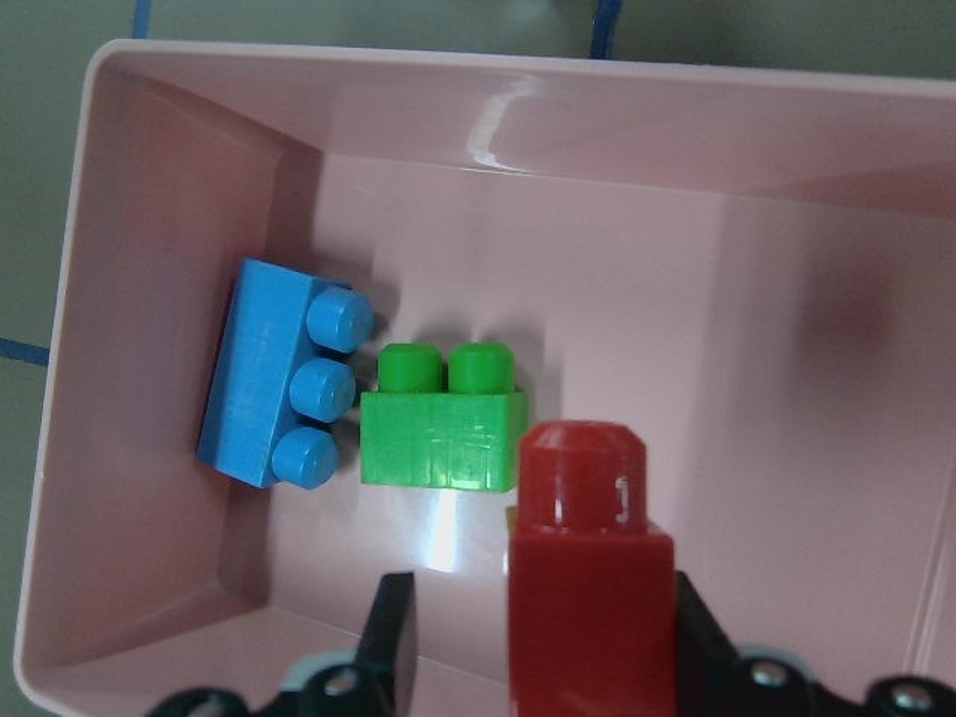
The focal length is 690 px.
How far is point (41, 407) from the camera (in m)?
0.397
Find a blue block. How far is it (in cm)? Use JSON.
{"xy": [284, 384], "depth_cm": 30.1}
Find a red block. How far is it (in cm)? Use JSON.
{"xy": [592, 589], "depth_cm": 13.8}
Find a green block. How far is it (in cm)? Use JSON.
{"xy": [426, 439], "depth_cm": 27.7}
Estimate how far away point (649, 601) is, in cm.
13.7
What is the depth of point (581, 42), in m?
0.292
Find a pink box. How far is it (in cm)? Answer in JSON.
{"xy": [708, 253], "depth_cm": 27.5}
